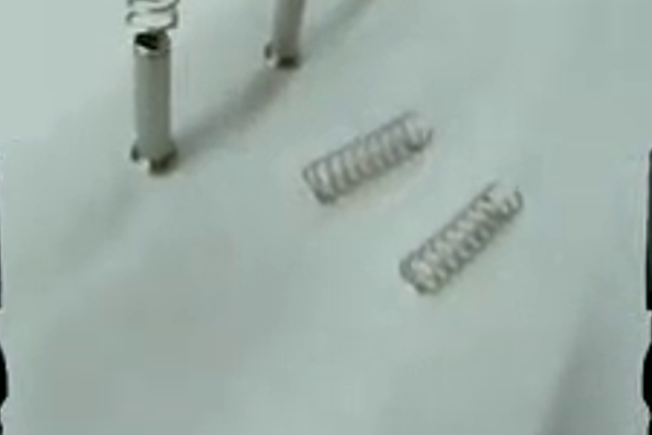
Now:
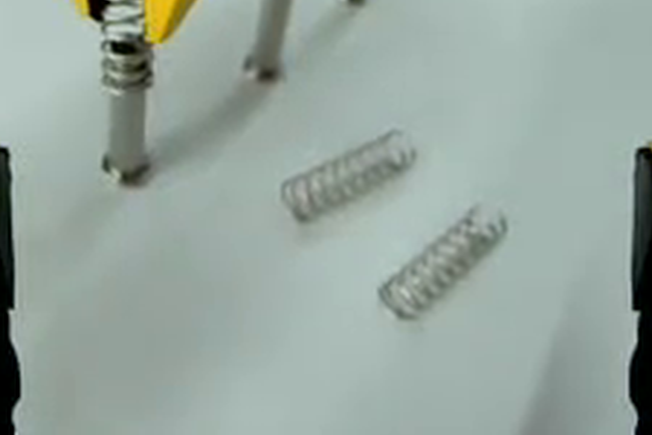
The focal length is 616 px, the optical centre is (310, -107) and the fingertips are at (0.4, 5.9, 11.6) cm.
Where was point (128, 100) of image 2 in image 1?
[154, 78]
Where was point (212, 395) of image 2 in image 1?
[240, 373]
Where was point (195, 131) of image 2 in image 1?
[218, 120]
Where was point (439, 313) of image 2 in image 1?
[458, 287]
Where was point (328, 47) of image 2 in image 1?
[346, 32]
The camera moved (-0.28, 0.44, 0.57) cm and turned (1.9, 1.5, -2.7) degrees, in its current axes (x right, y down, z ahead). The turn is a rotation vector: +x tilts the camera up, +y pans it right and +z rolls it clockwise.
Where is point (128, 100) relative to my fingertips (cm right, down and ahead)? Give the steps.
In image 1: (154, 78)
Lens distortion: too large to triangulate
Depth ≈ 16.7 cm
Right of the camera ≈ -5.3 cm
Down from the camera ≈ 6.0 cm
Offset = (right, down, depth) - fingertips = (-5.3, 6.0, 16.7) - (0.4, 5.9, 11.6) = (-5.7, 0.1, 5.1) cm
If I closed now, would that point be between the fingertips? no
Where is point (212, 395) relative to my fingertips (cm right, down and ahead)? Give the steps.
In image 1: (240, 373)
Lens distortion: too large to triangulate
Depth ≈ 12.1 cm
Right of the camera ≈ -2.6 cm
Down from the camera ≈ 13.3 cm
Offset = (right, down, depth) - fingertips = (-2.6, 13.3, 12.1) - (0.4, 5.9, 11.6) = (-3.0, 7.4, 0.5) cm
If I closed now, would that point be between the fingertips? no
